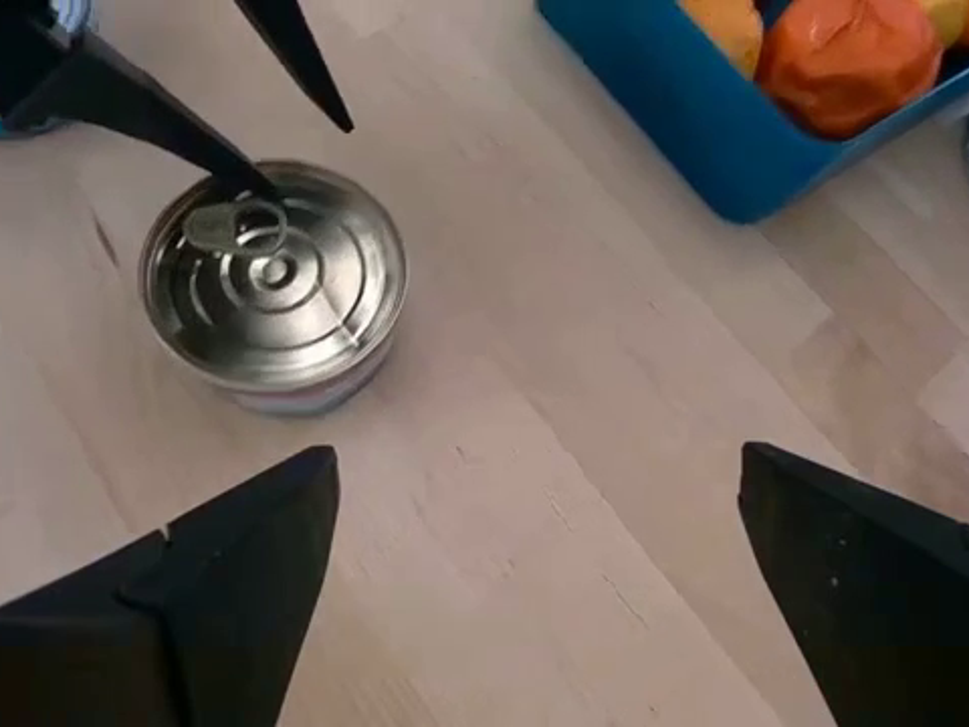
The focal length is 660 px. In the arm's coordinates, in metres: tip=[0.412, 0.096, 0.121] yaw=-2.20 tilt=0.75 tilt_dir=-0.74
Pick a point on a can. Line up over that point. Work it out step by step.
Can: pixel (277, 322)
Going straight down, the gripper lands at: (476, 553)
Offset right in the picture ≈ -0.068 m
Offset up in the picture ≈ 0.066 m
Picture right, in the arm's axes = (cos(yaw), sin(yaw)) = (cos(-2.20), sin(-2.20)) = (-0.589, -0.808)
Picture up, in the arm's axes = (-sin(yaw), cos(yaw)) = (0.808, -0.589)
Move = offset right * picture right + offset up * picture up = -0.068 * (-0.589, -0.808) + 0.066 * (0.808, -0.589) = (0.093, 0.016) m
Goal = tip + move = (0.412, 0.096) + (0.093, 0.016) = (0.505, 0.112) m
Length of the move = sqrt(0.093^2 + 0.016^2) = 0.094 m
Already lined up (within 0.02 m)? 0.094 >= 0.02, so no
